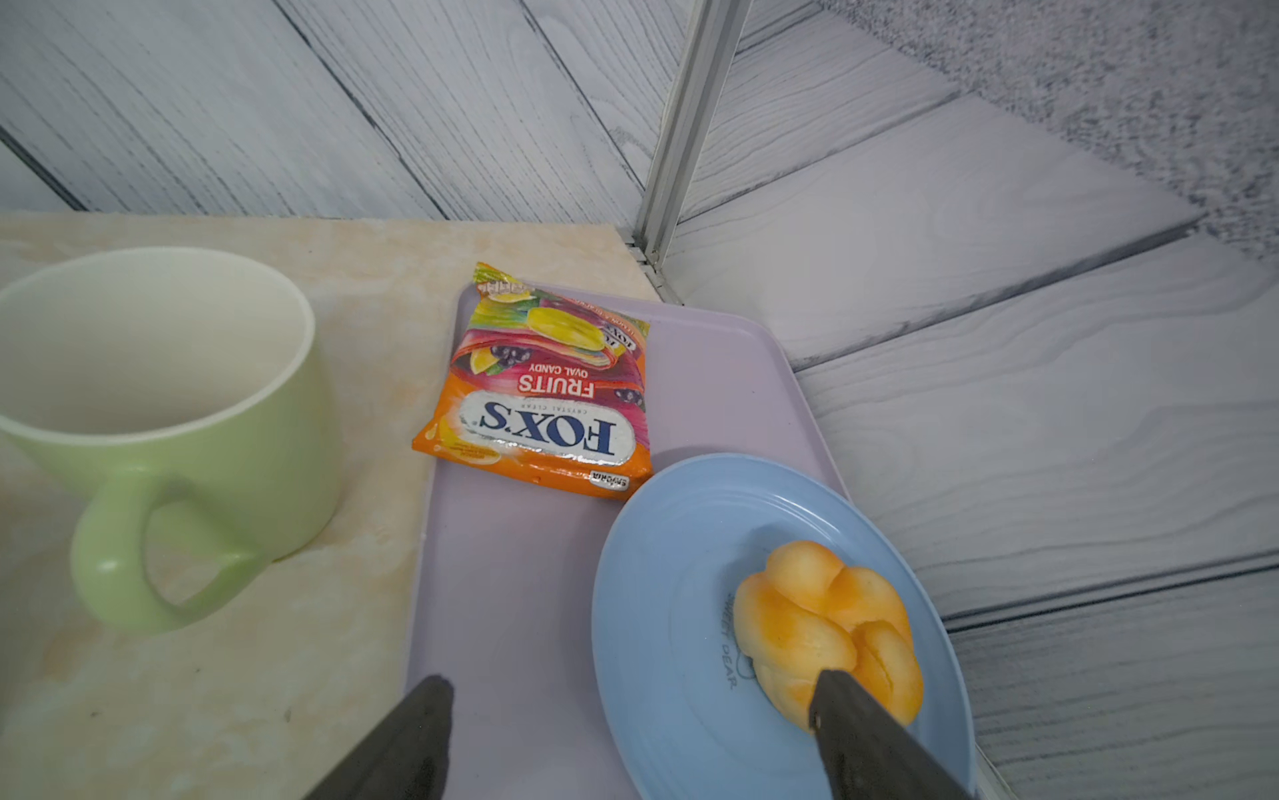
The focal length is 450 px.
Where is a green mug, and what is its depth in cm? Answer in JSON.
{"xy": [175, 309], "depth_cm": 16.5}
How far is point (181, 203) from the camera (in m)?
0.317
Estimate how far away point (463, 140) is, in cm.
37.1
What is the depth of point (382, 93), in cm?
32.7
